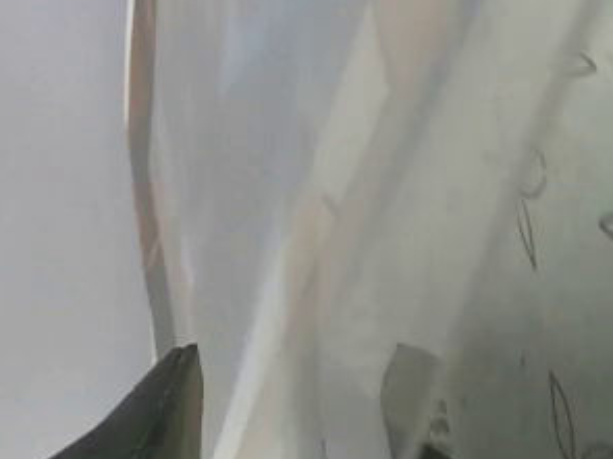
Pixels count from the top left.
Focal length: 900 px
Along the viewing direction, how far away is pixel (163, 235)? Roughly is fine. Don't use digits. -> forty-four centimetres
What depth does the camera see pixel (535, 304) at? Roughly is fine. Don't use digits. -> eleven centimetres
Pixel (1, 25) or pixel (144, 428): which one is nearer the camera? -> pixel (144, 428)
